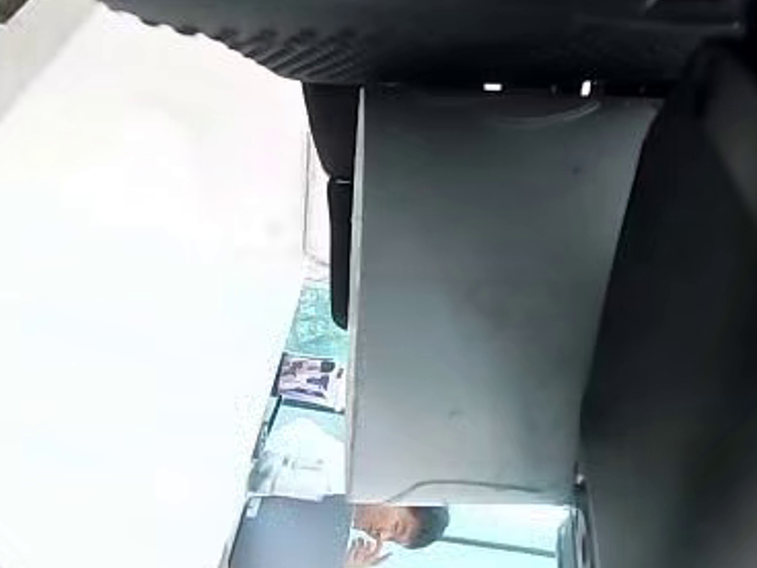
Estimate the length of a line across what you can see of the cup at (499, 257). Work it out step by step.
Physical size ≈ 6.0 cm
Endpoints: (489, 500), (507, 95)
Size in pixels = √((507 - 489)² + (500 - 95)²) = 405 px
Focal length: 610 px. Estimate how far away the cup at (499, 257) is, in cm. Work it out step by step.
Depth = focal length · physical size / size in pixels = 610 · 6.0 / 405 = 9.0 cm
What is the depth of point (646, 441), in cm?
6.6
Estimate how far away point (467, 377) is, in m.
0.09
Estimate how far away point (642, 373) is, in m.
0.07
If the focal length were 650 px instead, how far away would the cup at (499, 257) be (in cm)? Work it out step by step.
Depth = focal length · physical size / size in pixels = 650 · 6.0 / 405 = 9.6 cm
